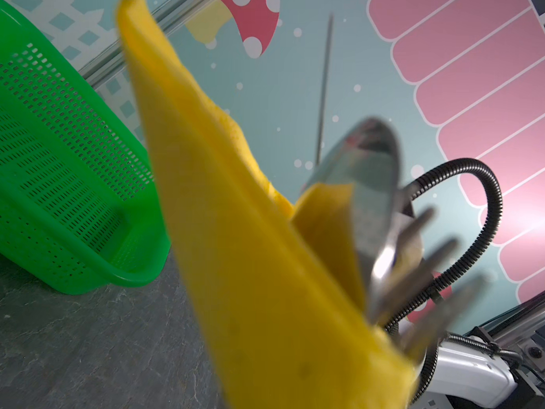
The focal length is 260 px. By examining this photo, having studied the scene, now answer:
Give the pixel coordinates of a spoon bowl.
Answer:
[364, 167]

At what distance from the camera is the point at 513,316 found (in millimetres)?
596

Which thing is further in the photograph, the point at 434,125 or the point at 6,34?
the point at 434,125

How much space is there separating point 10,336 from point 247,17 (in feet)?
2.12

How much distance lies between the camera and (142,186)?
51.8cm

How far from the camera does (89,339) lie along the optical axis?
0.35 m

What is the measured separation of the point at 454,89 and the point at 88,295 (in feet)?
2.53

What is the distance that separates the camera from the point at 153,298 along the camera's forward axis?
0.47m

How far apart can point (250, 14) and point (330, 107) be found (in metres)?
0.27

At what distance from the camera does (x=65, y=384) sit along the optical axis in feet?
1.00

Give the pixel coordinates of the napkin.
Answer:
(262,277)

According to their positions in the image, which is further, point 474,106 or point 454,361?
point 474,106

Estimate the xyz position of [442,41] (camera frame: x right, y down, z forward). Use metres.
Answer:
(0.383, -0.343, 0.551)

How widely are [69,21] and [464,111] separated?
82.2cm

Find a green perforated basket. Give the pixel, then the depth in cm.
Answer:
(18, 155), 39.2 cm

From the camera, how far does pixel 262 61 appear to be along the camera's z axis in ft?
2.01

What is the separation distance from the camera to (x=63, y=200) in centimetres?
41.6

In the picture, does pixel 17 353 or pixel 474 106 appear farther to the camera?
pixel 474 106

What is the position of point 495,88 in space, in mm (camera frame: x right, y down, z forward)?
(506, -245, 545)

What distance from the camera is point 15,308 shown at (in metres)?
0.30
